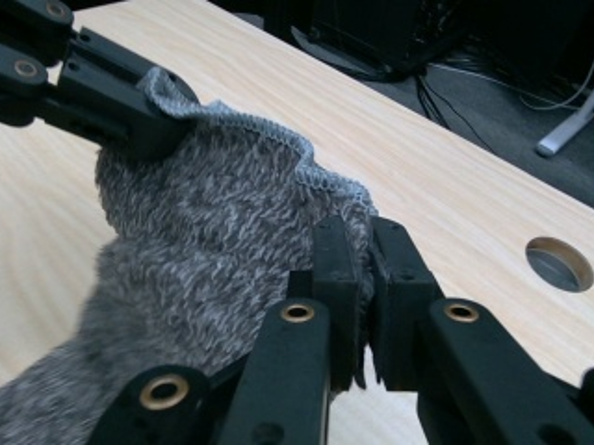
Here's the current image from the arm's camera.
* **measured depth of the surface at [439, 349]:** 63 millimeters
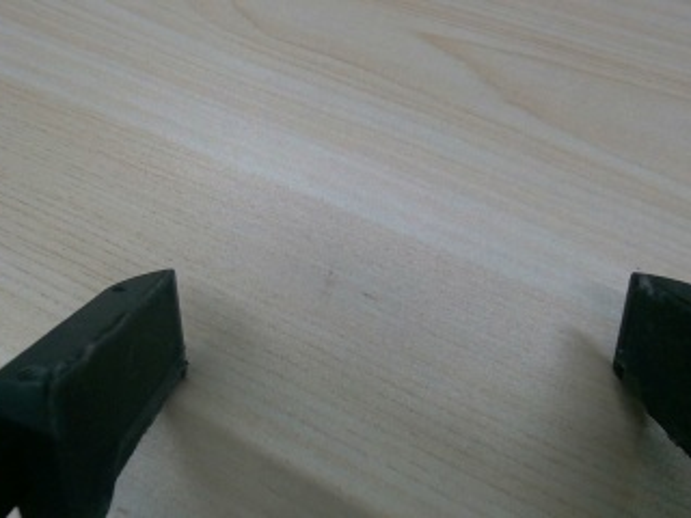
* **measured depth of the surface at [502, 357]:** 103 millimeters
